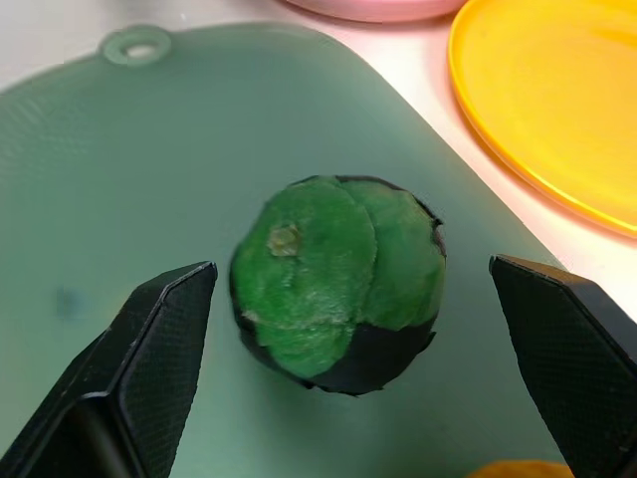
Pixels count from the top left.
Input: Find the distance between the point at <334, 76> and the camera.
Output: Roughly 21.0cm.
Input: What's the depth to the point at <56, 135>?
Output: Roughly 18.1cm.
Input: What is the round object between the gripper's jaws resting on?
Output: a green mat
Input: Could you figure out which of the dark green ball near <337, 283> and the yellow plate near <558, 99> is farther away?
Output: The yellow plate.
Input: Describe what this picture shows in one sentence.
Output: Two black gripper jaws are open on either side of a round green and black object on a green mat, with a yellow plate and part of a pink item on the white surface behind.
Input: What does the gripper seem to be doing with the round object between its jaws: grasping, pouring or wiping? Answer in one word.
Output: grasping
Input: Camera distance of the point at <256, 444>?
Output: Roughly 9.9cm.
